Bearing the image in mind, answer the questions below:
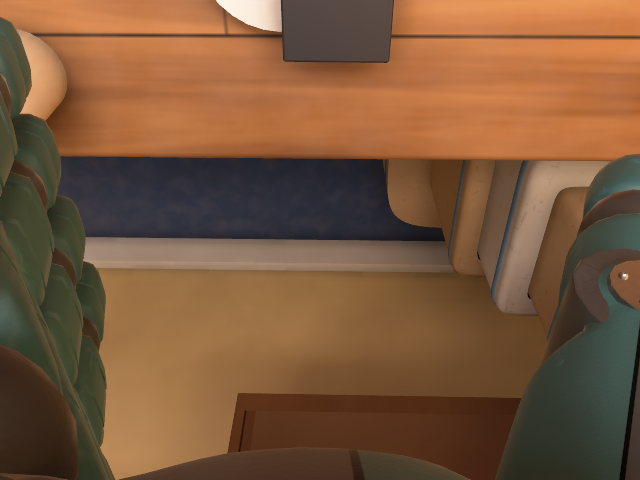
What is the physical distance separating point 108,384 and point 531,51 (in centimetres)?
100.8

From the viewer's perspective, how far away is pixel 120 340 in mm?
1205

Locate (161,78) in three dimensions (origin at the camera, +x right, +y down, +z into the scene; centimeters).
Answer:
(-13.0, -13.3, 44.7)

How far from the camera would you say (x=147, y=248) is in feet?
4.703

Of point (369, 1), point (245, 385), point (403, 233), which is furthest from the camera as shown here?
point (403, 233)

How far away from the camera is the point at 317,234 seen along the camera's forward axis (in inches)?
57.14

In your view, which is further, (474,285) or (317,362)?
(474,285)

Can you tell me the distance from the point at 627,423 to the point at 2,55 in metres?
0.152

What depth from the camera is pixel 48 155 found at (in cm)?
15.6

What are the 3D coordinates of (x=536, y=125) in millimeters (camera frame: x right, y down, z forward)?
(184, -98, 464)

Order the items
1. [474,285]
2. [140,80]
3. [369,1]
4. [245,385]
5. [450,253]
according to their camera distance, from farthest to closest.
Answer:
1. [474,285]
2. [245,385]
3. [450,253]
4. [140,80]
5. [369,1]

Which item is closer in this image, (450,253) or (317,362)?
(450,253)

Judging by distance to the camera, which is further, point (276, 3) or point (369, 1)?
point (276, 3)

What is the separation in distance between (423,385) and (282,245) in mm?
537

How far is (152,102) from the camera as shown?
45.9 centimetres

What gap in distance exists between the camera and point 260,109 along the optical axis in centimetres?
46.1

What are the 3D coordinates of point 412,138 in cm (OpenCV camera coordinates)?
(8.0, -8.8, 47.4)

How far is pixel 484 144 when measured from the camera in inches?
18.71

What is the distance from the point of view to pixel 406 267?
4.537 feet

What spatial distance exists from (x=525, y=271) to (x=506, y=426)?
217 millimetres

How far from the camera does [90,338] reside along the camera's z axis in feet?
0.551

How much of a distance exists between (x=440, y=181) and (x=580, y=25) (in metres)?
0.590
